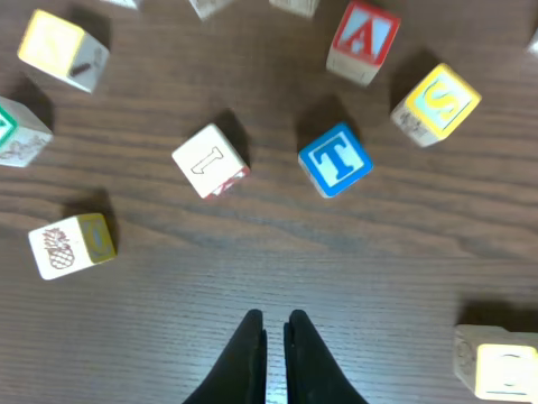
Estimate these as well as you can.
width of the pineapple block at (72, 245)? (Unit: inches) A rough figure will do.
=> ~1 in
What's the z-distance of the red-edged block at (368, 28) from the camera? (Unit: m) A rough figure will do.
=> ~0.20 m
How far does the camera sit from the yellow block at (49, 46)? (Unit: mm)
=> ~204 mm
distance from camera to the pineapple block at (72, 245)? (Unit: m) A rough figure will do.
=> ~0.20 m
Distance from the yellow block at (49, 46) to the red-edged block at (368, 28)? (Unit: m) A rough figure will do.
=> ~0.18 m
